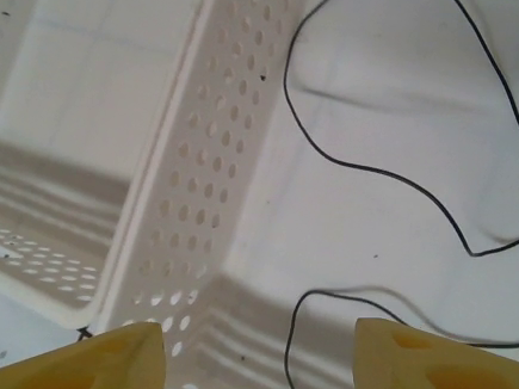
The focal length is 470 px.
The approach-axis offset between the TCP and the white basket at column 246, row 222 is 0.17 m.
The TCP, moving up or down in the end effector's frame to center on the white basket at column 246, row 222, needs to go 0.08 m down.
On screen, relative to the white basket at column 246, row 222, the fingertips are lower.
